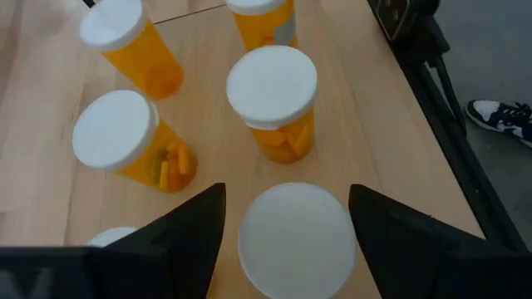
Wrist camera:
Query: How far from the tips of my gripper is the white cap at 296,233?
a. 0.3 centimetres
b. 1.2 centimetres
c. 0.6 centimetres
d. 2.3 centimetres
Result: d.
